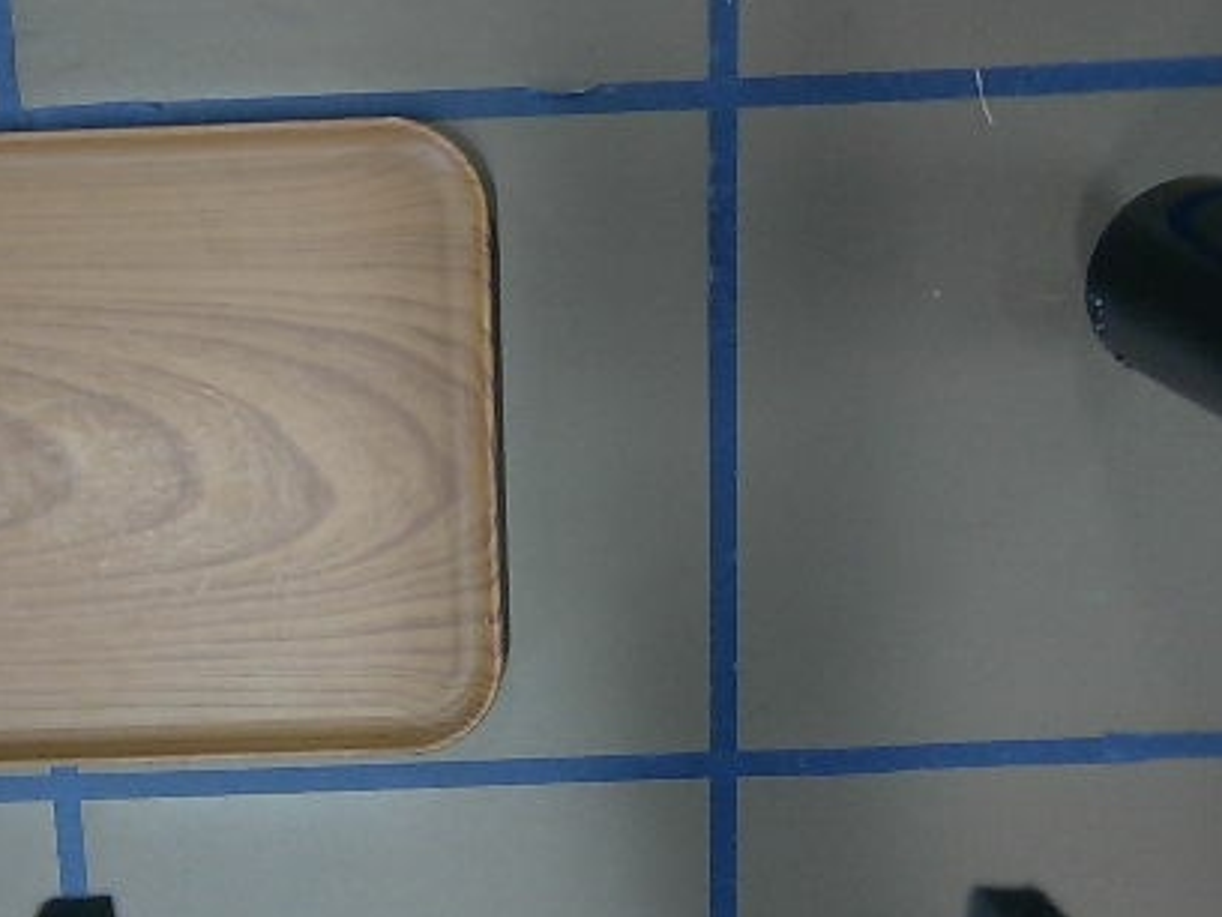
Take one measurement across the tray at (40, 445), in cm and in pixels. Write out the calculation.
Actual span: about 22.4 cm
Edges: (34, 136), (51, 756)
Span in pixels = sqrt((51 - 34)^2 + (756 - 136)^2) = 620 px
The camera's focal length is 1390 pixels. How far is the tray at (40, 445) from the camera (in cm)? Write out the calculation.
Distance from the camera = focal length * actual span / span in pixels = 1390 * 22.4 / 620 = 50.2 cm
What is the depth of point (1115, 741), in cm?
50.8
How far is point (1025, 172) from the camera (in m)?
0.472
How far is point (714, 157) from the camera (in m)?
0.472
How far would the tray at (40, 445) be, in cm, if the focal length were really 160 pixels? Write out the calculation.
Distance from the camera = focal length * actual span / span in pixels = 160 * 22.4 / 620 = 5.8 cm
